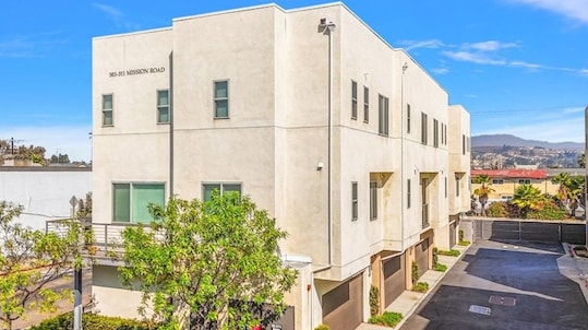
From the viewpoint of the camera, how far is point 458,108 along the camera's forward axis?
36.0 meters

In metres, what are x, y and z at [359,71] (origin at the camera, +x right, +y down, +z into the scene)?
(2.23, -3.18, 16.85)

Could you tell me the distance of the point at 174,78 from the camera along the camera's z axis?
1636 centimetres

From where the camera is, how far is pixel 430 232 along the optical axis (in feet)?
97.4

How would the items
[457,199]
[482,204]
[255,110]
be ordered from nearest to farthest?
[255,110] → [457,199] → [482,204]

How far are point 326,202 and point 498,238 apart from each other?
38.1 m

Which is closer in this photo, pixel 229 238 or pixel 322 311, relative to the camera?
pixel 229 238

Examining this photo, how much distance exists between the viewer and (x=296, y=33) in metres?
15.6

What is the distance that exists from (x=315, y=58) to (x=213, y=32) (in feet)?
11.2

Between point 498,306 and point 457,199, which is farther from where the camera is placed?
point 457,199

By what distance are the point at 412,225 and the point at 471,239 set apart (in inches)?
1041

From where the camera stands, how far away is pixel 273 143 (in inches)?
587

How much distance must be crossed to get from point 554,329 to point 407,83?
11.7m

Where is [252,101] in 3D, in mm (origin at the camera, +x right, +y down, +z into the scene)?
(-1295, -1988, 15267)

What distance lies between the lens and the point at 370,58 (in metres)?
18.0

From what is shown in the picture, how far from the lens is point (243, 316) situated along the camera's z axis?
39.2 ft

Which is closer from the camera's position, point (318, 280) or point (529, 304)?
point (318, 280)

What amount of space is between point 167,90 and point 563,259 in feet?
106

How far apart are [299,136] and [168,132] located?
490 cm

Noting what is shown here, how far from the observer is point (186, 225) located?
12.1 metres

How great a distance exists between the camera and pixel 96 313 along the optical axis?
17.7 metres

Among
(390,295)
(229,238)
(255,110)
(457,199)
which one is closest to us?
(229,238)

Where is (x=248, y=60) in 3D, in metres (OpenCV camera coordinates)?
(-1.43, -3.24, 15.28)
